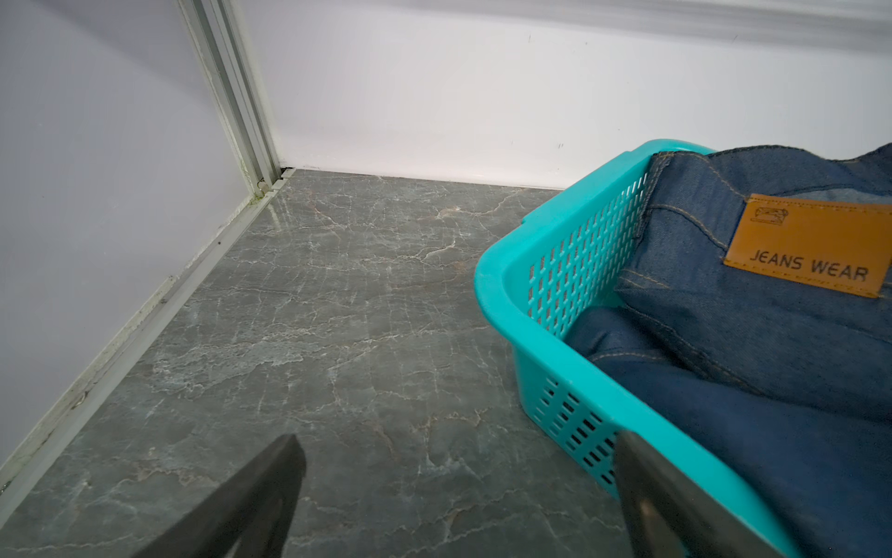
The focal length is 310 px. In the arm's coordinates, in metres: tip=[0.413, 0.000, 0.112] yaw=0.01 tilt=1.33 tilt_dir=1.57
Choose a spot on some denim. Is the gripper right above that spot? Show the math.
Denim: at (791, 342)
Where the gripper would land: (436, 540)
Offset right in the image ≈ 0.166 m
Offset up in the image ≈ 0.054 m
Image right, in the arm's axes = (cos(yaw), sin(yaw)) = (cos(0.01), sin(0.01)) = (1.000, 0.010)
Image up, in the arm's axes = (-sin(yaw), cos(yaw)) = (-0.010, 1.000)
Move = offset right · image right + offset up · image up = 0.166 · (1.000, 0.010) + 0.054 · (-0.010, 1.000) = (0.165, 0.056) m
Goal = tip + move = (0.413, 0.000) + (0.165, 0.056) = (0.578, 0.056) m
Length of the move = √(0.165² + 0.056²) = 0.174 m
Lined up (within 0.02 m)? 0.174 ≥ 0.02, so no
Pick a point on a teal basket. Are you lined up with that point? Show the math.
Teal basket: at (546, 272)
Where the gripper would land: (436, 540)
Offset right in the image ≈ 0.058 m
Offset up in the image ≈ 0.098 m
Image right, in the arm's axes = (cos(yaw), sin(yaw)) = (cos(0.01), sin(0.01)) = (1.000, 0.010)
Image up, in the arm's axes = (-sin(yaw), cos(yaw)) = (-0.010, 1.000)
Move = offset right · image right + offset up · image up = 0.058 · (1.000, 0.010) + 0.098 · (-0.010, 1.000) = (0.057, 0.099) m
Goal = tip + move = (0.413, 0.000) + (0.057, 0.099) = (0.470, 0.099) m
Length of the move = √(0.057² + 0.099²) = 0.114 m
Lined up (within 0.02 m)? 0.114 ≥ 0.02, so no
